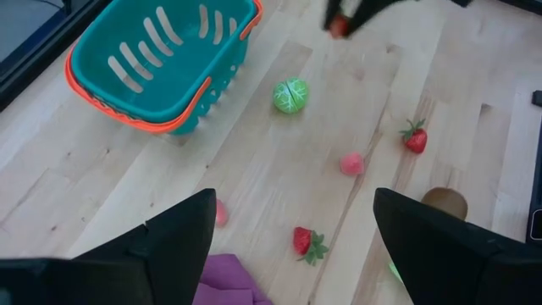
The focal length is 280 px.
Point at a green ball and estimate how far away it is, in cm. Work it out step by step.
Position in the image: (290, 92)
Opposite edges: (291, 78), (291, 113)
Span in pixels = 113 - 78 = 35 px
True span ~ 4.9 cm
Depth = focal length * true span / span in pixels = 280 * 4.9 / 35 = 39.2 cm
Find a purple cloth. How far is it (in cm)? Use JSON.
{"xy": [226, 287], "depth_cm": 30.3}
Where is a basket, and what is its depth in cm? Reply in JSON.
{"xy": [155, 58], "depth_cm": 42.5}
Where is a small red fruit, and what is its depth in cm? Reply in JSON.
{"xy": [415, 135], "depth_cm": 37.8}
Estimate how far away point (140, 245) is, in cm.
6.2
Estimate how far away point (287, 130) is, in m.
0.398
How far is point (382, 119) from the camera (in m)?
0.413
